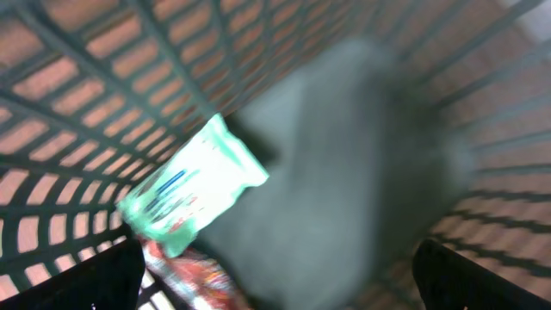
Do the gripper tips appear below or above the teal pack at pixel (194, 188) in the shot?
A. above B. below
B
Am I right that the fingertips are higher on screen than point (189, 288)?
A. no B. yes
B
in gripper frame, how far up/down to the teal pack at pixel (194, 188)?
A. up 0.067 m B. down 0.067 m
B
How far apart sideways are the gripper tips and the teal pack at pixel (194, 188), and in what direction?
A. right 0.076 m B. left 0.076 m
B
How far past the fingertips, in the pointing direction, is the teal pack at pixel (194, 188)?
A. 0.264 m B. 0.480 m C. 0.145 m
C
